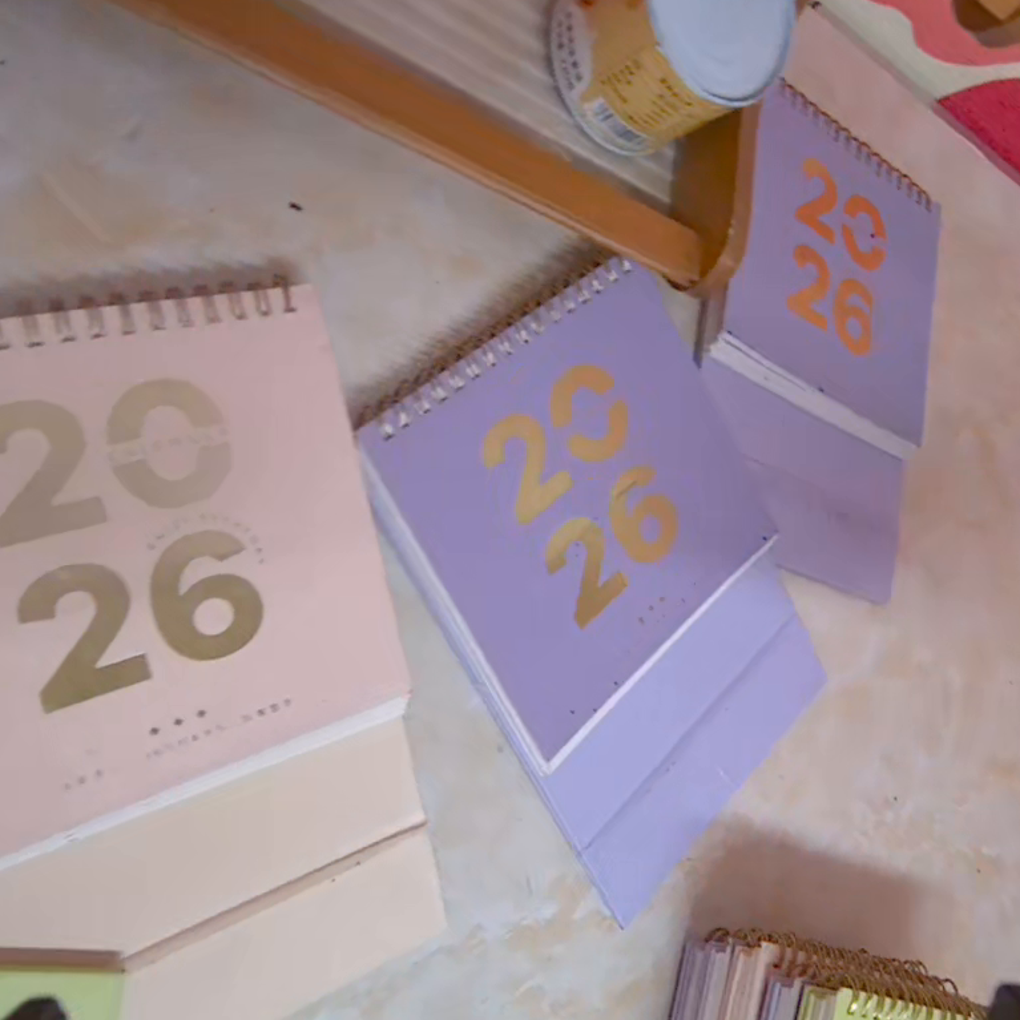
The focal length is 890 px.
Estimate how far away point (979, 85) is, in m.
0.552
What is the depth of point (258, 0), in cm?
28.2
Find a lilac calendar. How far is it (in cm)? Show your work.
Position in the image: (569, 507)
Edge pixels: (483, 342), (740, 781)
Size in pixels = sqrt((740 - 483)^2 + (781 - 342)^2) = 509 px
True size ≈ 21.2 cm
Depth = focal length * true size / size in pixels = 890 * 21.2 / 509 = 37.1 cm
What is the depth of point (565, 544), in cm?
35.4
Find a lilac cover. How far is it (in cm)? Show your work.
Position in the image: (560, 668)
Edge pixels: (497, 344), (656, 651)
Size in pixels = sqrt((656 - 497)^2 + (651 - 344)^2) = 346 px
True size ≈ 13.5 cm
Depth = focal length * true size / size in pixels = 890 * 13.5 / 346 = 34.7 cm
